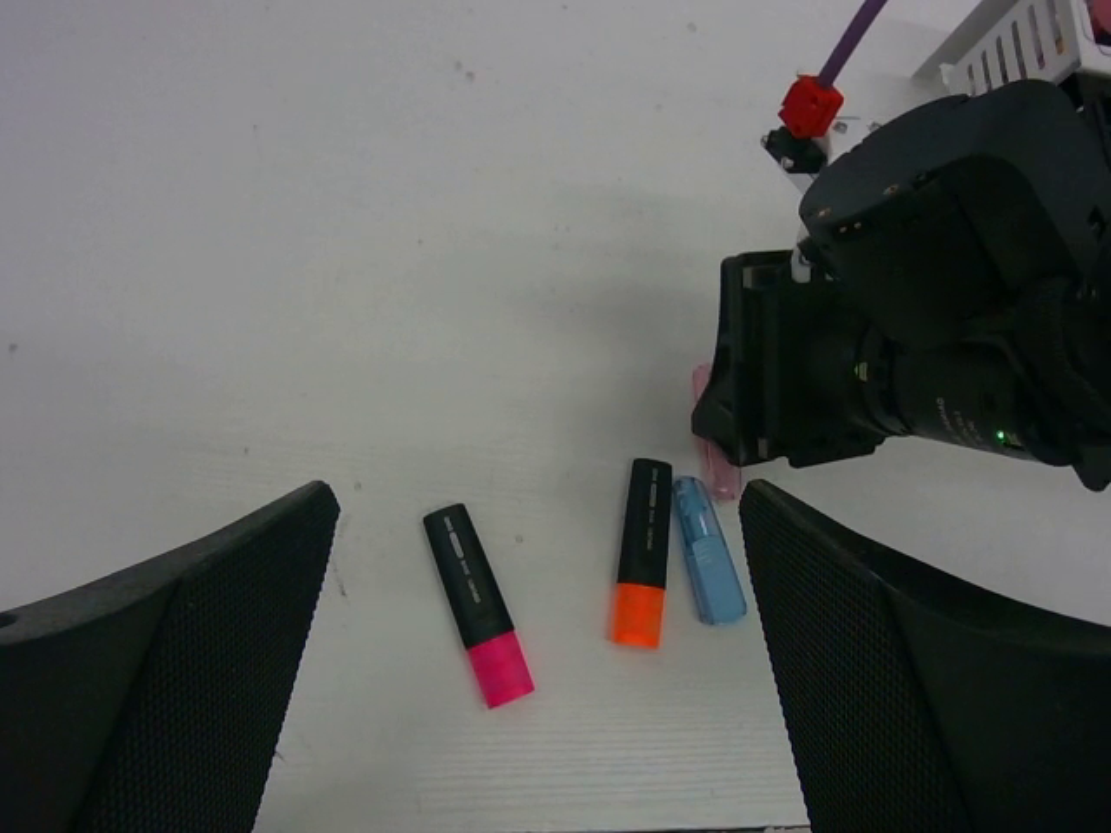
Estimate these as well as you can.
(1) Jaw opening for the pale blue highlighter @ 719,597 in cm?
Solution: roughly 2.4 centimetres
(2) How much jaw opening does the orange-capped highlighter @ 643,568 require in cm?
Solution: roughly 2.6 centimetres
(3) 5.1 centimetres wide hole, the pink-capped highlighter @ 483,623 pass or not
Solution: yes
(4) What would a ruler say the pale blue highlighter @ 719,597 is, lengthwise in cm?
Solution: roughly 8.4 centimetres
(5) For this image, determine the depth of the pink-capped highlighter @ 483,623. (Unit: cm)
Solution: roughly 34.5 centimetres
